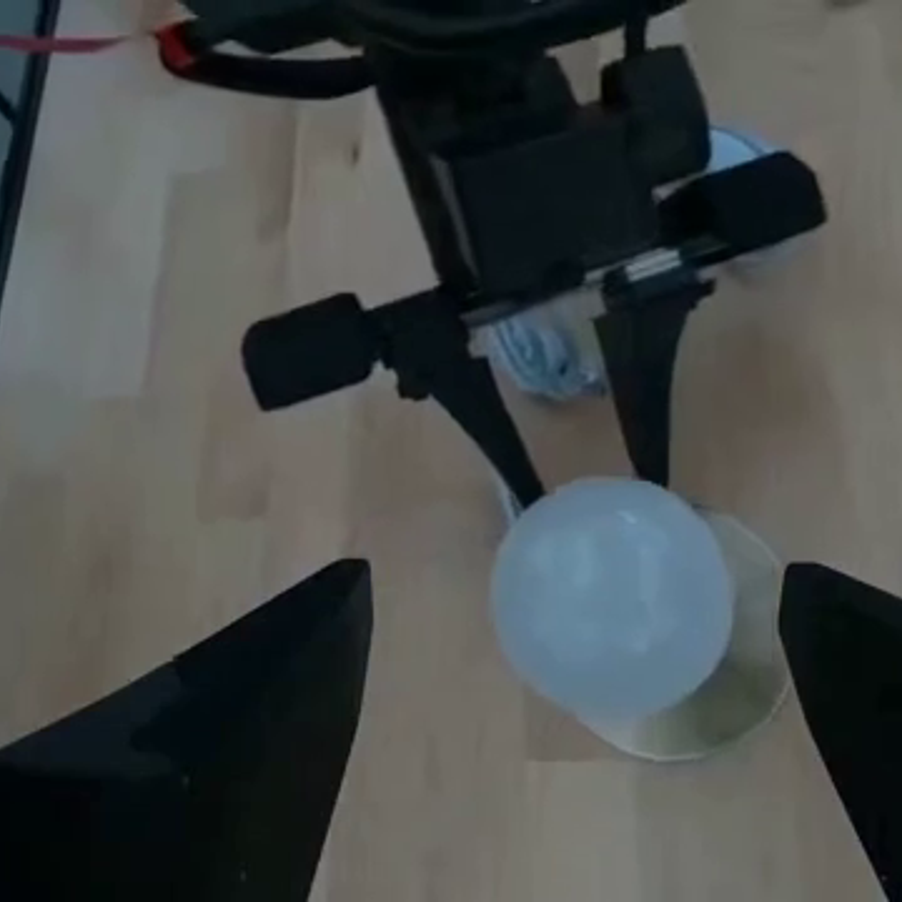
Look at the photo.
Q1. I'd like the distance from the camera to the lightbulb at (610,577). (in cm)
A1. 19.4

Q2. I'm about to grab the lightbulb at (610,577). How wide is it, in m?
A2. 0.060

